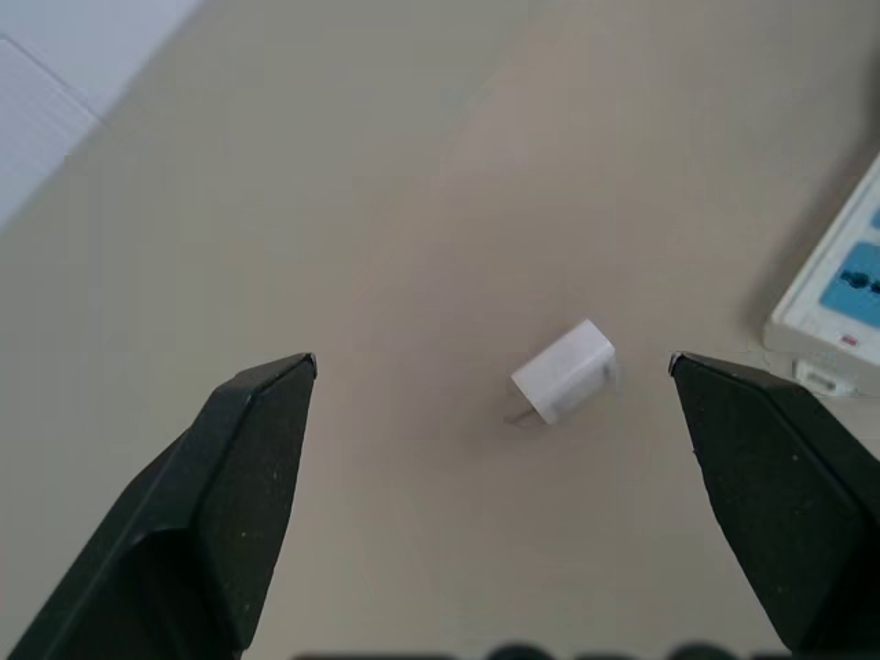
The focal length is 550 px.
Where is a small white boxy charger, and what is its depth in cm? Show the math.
Location: (579, 363)
Edge pixels: (528, 400), (612, 344)
Apparent size = sqrt((612 - 528)^2 + (400 - 344)^2) = 101 px
Physical size: about 4.6 cm
Distance from the camera = focal length * physical size / apparent size = 550 * 4.6 / 101 = 25.0 cm
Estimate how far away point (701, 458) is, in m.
0.10
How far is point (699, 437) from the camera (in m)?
0.10
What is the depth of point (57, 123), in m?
0.51
